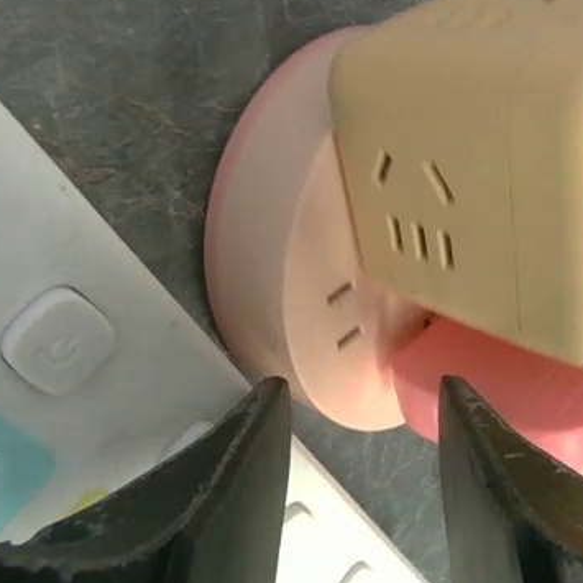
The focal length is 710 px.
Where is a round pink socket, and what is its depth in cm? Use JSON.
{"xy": [312, 327], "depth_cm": 15.0}
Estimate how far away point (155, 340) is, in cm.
12.4
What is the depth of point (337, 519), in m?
0.183
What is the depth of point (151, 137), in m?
0.144
